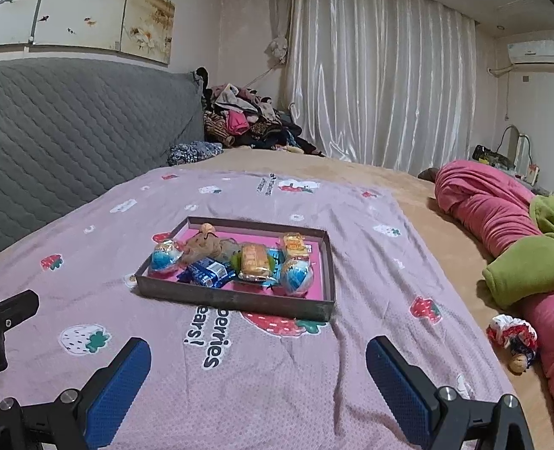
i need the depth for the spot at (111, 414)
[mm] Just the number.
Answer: 56
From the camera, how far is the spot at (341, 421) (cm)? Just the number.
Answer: 19.5
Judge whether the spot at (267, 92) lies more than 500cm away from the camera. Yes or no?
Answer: No
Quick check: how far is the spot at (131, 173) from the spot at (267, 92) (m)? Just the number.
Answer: 2.019
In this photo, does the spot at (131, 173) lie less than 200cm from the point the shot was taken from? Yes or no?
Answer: Yes
